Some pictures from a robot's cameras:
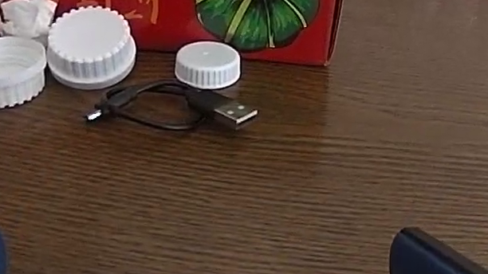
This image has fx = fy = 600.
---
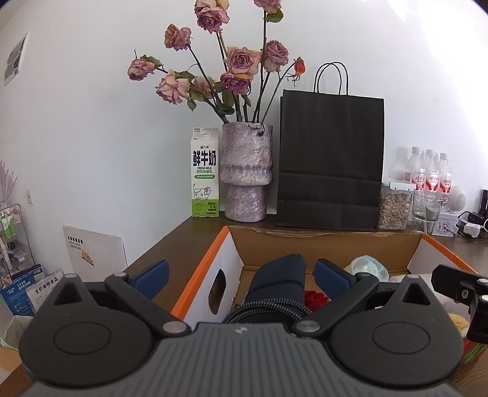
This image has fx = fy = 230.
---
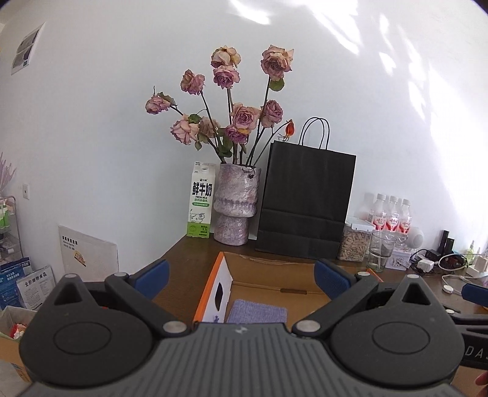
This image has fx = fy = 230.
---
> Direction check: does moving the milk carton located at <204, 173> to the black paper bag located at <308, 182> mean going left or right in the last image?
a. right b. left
a.
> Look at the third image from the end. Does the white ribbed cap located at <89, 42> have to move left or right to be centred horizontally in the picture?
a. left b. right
b.
